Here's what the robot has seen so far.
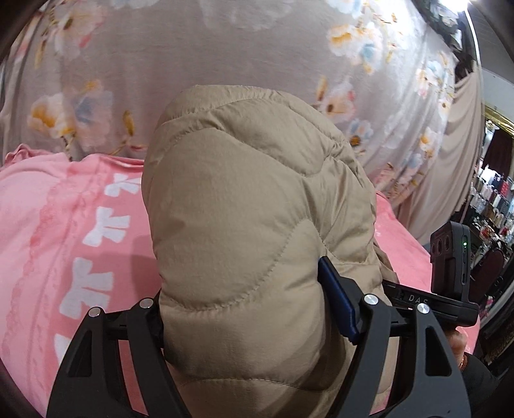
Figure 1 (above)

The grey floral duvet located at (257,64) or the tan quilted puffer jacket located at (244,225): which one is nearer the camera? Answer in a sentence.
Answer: The tan quilted puffer jacket is nearer.
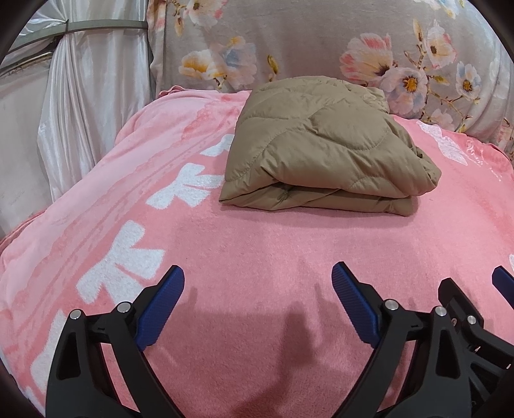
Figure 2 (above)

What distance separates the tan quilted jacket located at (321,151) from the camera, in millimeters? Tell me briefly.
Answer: Around 168 mm.
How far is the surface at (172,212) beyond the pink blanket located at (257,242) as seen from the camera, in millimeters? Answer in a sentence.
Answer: It's 40 mm farther away.
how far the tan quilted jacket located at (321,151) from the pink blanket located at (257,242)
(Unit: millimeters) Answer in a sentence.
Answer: My estimate is 104 mm.
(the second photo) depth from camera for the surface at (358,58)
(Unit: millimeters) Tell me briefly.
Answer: 409 mm.
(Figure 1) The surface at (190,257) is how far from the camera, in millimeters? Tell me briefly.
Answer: Approximately 71 mm.
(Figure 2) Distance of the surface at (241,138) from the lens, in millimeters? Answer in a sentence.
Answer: The depth is 220 mm.
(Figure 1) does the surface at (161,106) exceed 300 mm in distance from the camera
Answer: Yes
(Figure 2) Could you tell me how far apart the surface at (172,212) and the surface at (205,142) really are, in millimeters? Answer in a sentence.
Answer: I get 233 mm.
